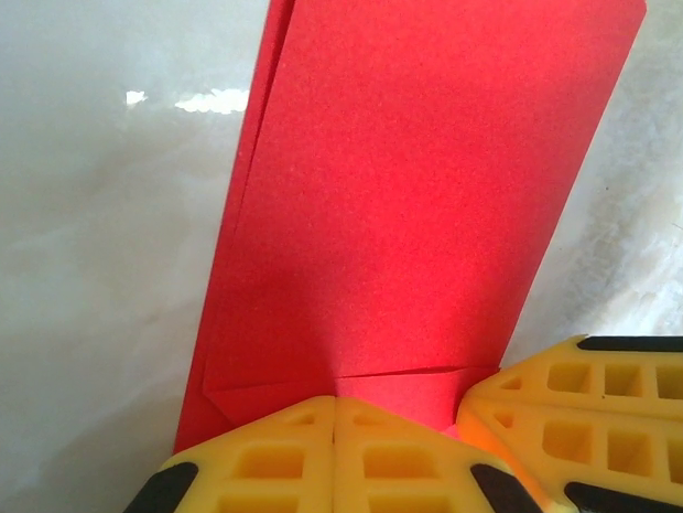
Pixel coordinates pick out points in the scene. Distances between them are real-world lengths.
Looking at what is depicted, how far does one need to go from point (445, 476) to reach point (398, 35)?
68mm

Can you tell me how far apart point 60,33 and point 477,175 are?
0.078m

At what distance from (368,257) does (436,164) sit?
23 millimetres

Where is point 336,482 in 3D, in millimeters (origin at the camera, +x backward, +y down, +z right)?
(-60, 31, -1)

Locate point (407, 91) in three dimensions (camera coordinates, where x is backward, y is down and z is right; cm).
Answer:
(-7.6, -2.9, 1.1)

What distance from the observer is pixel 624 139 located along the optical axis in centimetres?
13.1

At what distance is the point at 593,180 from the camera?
128mm

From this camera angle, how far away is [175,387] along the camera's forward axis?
0.070 metres

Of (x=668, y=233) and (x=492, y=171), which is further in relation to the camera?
(x=668, y=233)

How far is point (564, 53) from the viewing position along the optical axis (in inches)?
3.90

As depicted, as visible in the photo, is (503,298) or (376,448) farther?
(503,298)

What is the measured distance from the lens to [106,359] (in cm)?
6.1

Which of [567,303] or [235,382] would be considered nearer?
[235,382]

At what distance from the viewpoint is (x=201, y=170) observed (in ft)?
0.197

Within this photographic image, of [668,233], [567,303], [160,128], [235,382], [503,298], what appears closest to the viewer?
[160,128]

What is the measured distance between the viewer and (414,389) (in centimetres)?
10.9

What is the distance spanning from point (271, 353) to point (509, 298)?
74 mm

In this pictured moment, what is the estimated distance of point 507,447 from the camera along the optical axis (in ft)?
0.314

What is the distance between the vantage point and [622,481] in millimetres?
78

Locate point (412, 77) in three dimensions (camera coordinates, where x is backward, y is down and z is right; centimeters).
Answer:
(-7.6, -3.1, 1.2)

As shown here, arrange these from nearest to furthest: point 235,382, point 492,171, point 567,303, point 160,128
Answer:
point 160,128
point 235,382
point 492,171
point 567,303

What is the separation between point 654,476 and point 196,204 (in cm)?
9.2
